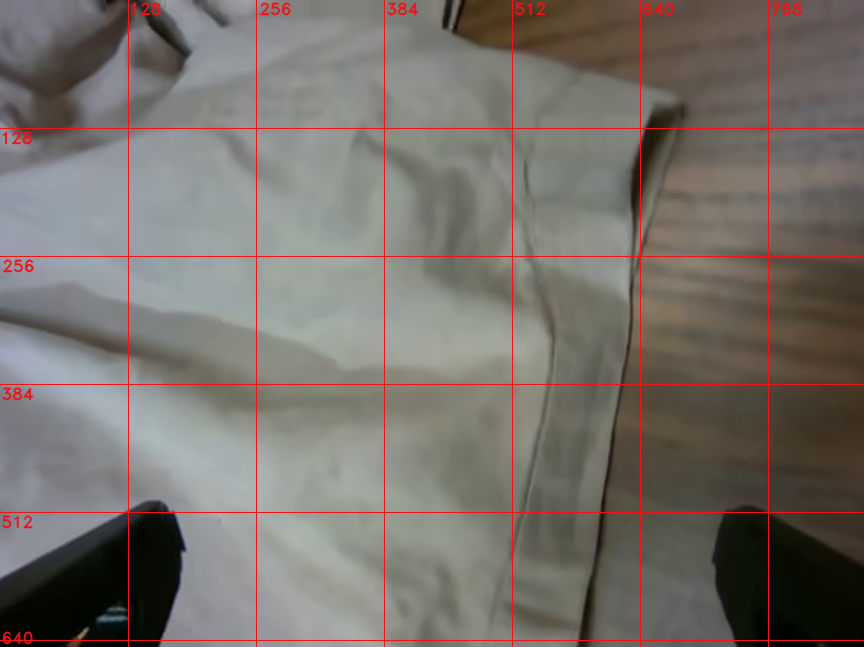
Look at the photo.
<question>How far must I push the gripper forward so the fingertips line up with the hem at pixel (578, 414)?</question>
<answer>About 7.5 centimeters.</answer>
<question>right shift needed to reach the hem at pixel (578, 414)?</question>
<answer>Yes.</answer>
